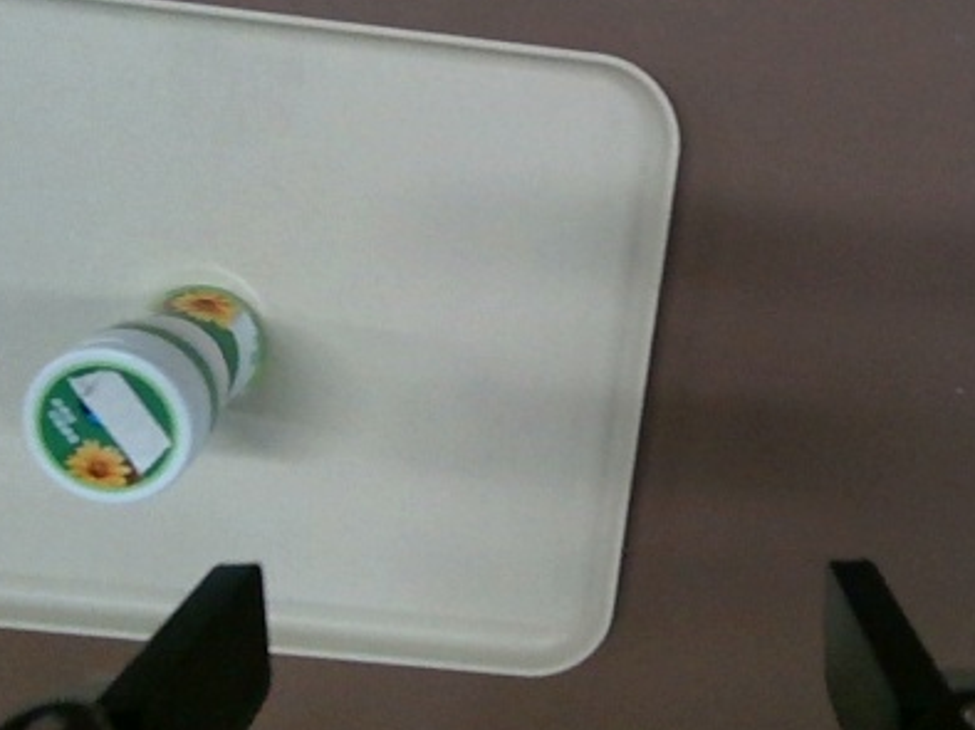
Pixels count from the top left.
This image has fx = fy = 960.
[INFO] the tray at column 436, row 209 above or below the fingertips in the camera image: above
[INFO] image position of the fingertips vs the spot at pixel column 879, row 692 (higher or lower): higher
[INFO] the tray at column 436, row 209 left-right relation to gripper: left
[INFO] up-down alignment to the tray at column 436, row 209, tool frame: up 37 mm
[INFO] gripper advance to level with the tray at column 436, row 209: 230 mm
